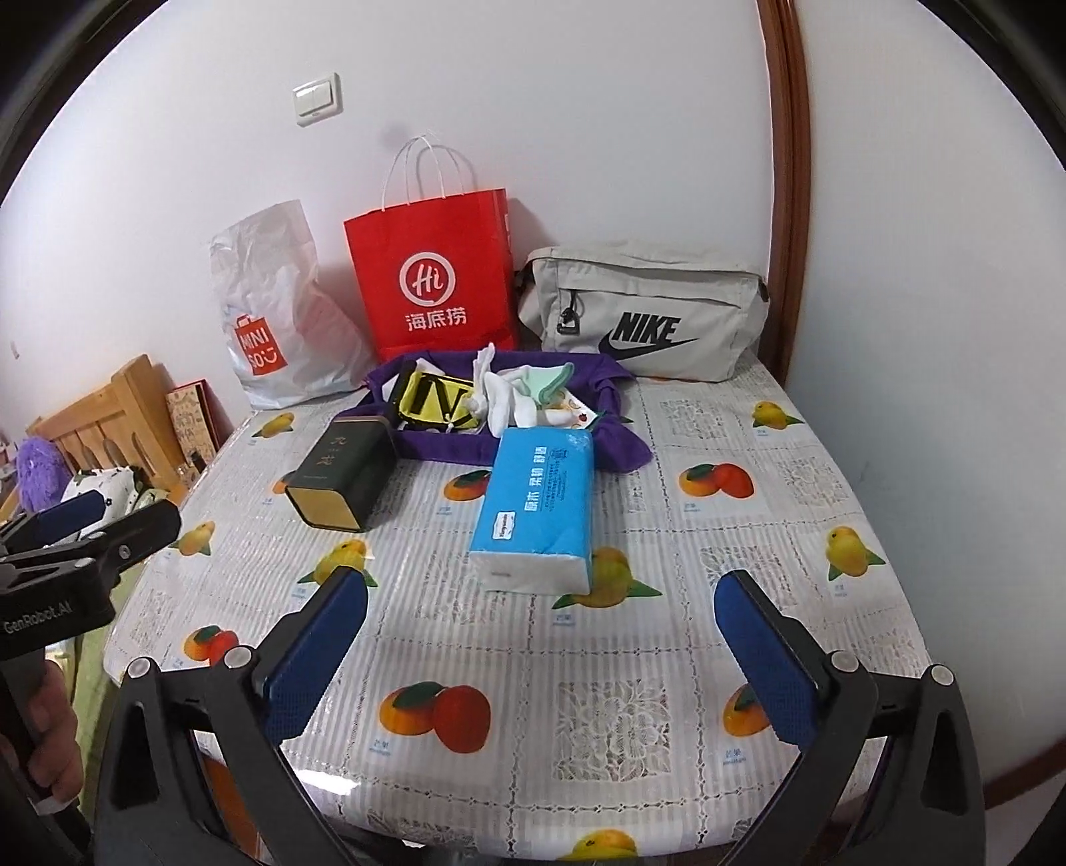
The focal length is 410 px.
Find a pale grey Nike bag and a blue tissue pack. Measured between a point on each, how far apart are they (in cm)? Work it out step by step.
Pale grey Nike bag: at (671, 314), depth: about 52.5 cm
Blue tissue pack: at (531, 542), depth: about 29.8 cm
Gap in the image plane: about 31.9 cm
Depth gap = 52.5 - 29.8 = 22.7 cm
Total distance = sqrt(gap in the image plane^2 + depth gap^2) = sqrt(31.9^2 + 22.7^2) = 39.2 cm
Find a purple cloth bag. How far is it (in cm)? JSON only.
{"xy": [597, 374], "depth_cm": 54.1}
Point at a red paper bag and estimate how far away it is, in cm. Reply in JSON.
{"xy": [431, 260], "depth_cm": 53.0}
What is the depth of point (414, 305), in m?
0.575
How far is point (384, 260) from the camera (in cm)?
52.7
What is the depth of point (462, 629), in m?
0.300
